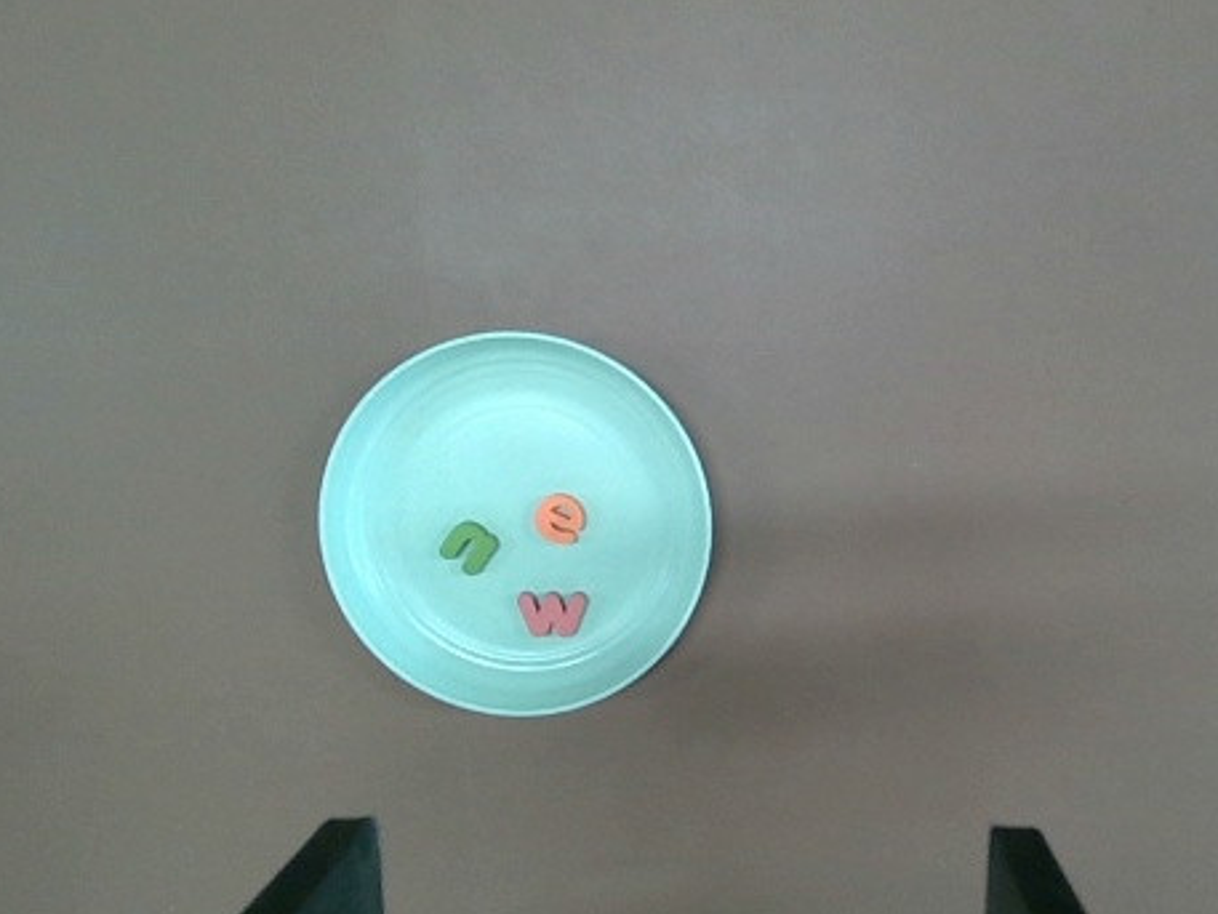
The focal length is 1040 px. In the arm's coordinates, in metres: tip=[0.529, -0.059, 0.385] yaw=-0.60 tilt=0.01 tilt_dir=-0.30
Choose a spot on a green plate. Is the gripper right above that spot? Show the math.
Green plate: at (395, 496)
Where the gripper would land: (723, 502)
Error right in the picture ≈ -0.171 m
Error up in the picture ≈ 0.007 m
Picture right, in the arm's axes = (cos(yaw), sin(yaw)) = (cos(-0.60), sin(-0.60)) = (0.825, -0.565)
Picture up, in the arm's axes = (-sin(yaw), cos(yaw)) = (0.565, 0.825)
Move = error right × picture right + error up × picture up = -0.171 × (0.825, -0.565) + 0.007 × (0.565, 0.825) = (-0.137, 0.102) m
Goal = tip + move = (0.529, -0.059) + (-0.137, 0.102) = (0.392, 0.043) m
Distance to move = √((-0.137)² + 0.102²) = 0.171 m
Lined up (within 0.02 m)? 0.171 ≥ 0.02, so no
